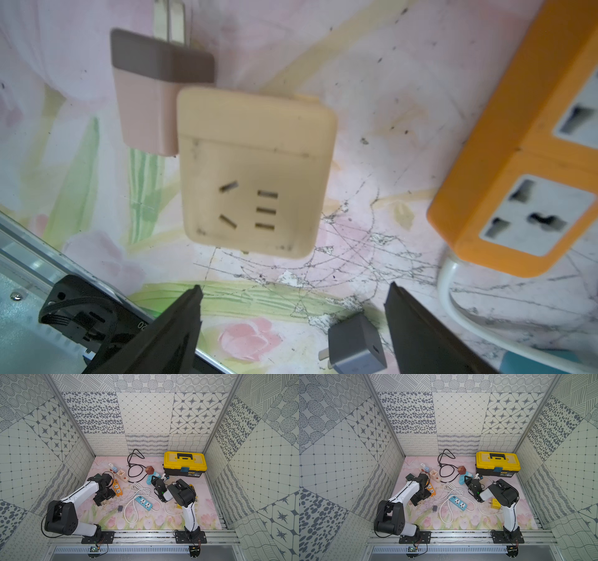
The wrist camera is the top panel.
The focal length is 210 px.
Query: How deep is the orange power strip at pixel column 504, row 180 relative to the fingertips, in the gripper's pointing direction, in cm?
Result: Roughly 1.8 cm.
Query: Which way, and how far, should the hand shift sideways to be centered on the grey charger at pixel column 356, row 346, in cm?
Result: From here, 4.4 cm to the right.
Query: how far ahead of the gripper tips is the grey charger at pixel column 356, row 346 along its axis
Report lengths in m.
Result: About 0.023 m.
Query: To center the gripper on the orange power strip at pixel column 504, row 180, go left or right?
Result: For the orange power strip at pixel column 504, row 180, it's right.
